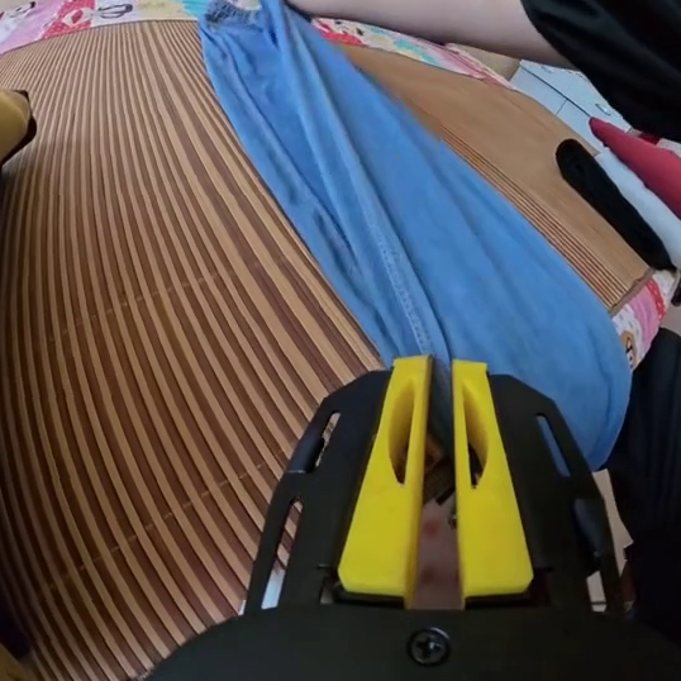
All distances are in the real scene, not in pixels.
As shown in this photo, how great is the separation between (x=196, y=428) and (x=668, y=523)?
479 mm

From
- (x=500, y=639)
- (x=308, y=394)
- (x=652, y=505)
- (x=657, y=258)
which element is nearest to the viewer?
(x=500, y=639)

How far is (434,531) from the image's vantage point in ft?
0.525

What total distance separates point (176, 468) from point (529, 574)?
0.467 feet

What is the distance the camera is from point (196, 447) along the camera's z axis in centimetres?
15.3

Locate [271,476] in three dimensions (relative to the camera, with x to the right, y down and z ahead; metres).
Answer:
(-0.033, 0.059, 0.154)

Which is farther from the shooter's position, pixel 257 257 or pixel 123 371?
pixel 257 257

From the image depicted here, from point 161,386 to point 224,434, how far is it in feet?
0.131

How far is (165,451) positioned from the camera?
14.9cm

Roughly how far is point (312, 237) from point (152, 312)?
0.378ft

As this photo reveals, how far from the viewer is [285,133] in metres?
0.320

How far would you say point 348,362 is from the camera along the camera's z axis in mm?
199

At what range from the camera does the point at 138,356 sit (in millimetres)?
173

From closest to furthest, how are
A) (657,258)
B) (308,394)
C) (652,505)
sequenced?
(308,394) < (652,505) < (657,258)

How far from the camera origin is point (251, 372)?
0.182 metres

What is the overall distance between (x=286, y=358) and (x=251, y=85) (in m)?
0.378

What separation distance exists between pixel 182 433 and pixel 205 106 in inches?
14.23

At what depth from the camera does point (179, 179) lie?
0.263 metres

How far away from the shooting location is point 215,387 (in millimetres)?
173

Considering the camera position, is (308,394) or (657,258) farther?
(657,258)

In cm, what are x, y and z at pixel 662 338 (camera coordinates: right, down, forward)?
(45.1, -1.2, 36.9)

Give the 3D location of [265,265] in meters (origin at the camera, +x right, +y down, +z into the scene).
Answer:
(-0.049, -0.047, 0.229)

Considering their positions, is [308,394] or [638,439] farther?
[638,439]
